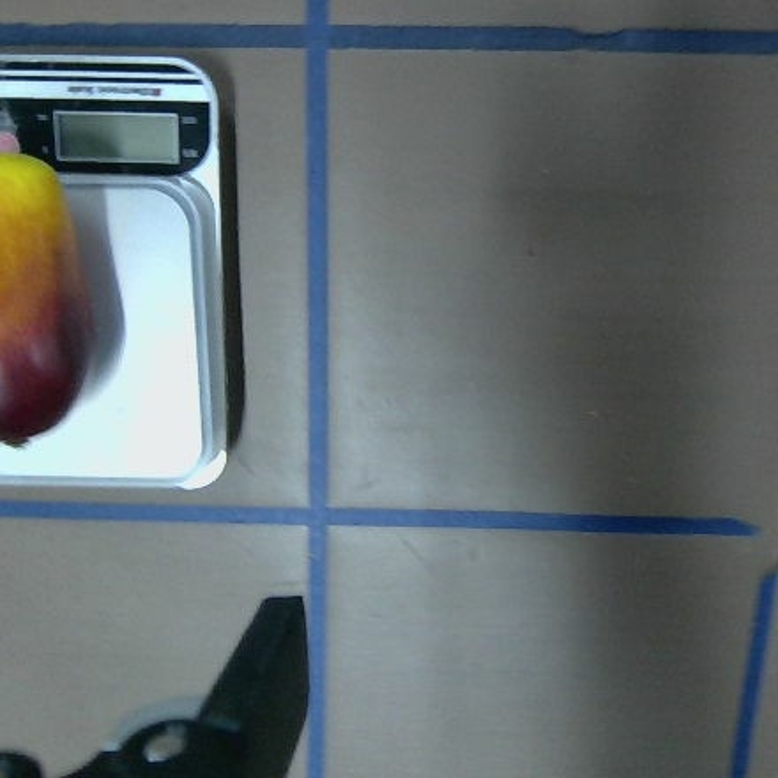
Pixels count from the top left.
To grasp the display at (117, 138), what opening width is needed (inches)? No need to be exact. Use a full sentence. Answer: The estimated width of the display at (117, 138) is 1 inch.
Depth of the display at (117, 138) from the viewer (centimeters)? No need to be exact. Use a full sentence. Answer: Looking through the camera, the display at (117, 138) is about 38 centimeters away.
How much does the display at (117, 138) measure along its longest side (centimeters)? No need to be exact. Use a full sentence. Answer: End to end, the display at (117, 138) spans about 5 centimeters.
